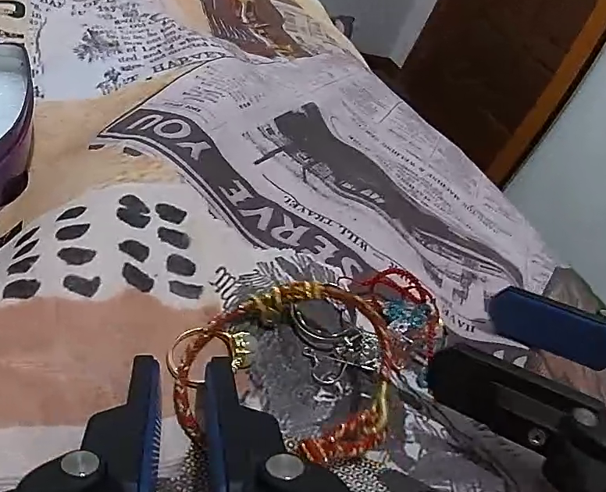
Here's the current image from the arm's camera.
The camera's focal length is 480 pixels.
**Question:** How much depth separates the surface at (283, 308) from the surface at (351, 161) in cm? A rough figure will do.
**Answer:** The depth of the surface at (351, 161) minus the depth of the surface at (283, 308) comes out to 12 centimetres.

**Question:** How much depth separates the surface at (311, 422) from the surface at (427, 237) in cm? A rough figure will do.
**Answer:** The depth of the surface at (427, 237) minus the depth of the surface at (311, 422) comes out to 12 centimetres.

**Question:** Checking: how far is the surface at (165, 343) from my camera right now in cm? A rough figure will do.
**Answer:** Measured from the camera, the surface at (165, 343) is 13 centimetres away.

